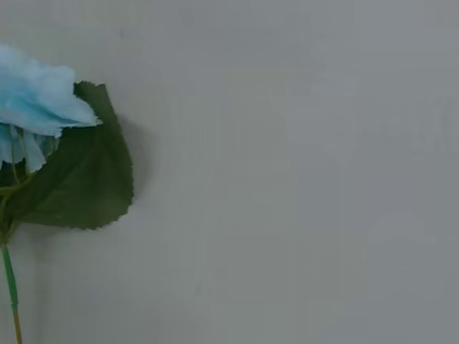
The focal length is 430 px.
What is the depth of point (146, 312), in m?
0.272
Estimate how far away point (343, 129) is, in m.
0.220
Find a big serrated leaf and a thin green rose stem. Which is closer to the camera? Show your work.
Big serrated leaf: at (90, 175), depth ~ 25.5 cm
Thin green rose stem: at (10, 276), depth ~ 29.5 cm
Comparison: 25.5 < 29.5
Closer: big serrated leaf
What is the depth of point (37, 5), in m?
0.261
